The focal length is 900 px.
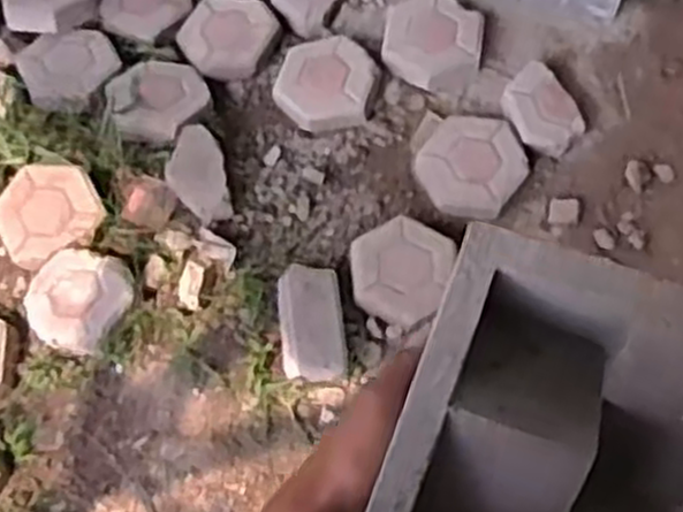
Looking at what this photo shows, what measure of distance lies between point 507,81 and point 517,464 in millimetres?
1575

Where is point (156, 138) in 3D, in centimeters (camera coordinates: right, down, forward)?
(-37.8, -23.5, 186.6)

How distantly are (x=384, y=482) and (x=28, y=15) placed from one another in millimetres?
1818

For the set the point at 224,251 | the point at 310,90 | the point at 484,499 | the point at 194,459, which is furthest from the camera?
the point at 310,90

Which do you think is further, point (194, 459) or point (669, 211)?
point (669, 211)

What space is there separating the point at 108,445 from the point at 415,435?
1245 mm

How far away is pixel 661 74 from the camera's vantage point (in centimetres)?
192.8

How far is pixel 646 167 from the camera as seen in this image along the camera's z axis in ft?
6.109

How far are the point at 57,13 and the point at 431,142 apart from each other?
0.856 metres

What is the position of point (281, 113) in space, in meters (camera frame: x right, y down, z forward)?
(-0.124, -0.290, 1.899)

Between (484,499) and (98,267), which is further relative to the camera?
(98,267)

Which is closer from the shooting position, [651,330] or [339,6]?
[651,330]

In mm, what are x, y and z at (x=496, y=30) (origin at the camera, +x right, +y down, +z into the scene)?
(331, -475, 1986)

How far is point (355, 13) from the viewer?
201.7 cm

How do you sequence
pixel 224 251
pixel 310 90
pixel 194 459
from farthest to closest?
1. pixel 310 90
2. pixel 224 251
3. pixel 194 459

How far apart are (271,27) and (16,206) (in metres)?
0.664

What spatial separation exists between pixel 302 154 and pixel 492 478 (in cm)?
143.8

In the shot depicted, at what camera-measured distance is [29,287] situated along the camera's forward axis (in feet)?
5.623

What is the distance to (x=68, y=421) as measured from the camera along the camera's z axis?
1596mm

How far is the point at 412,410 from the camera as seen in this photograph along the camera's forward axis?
17.93 inches

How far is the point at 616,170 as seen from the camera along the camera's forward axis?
1.865 m

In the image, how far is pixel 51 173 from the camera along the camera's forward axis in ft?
5.836

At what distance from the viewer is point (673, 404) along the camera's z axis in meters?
0.476
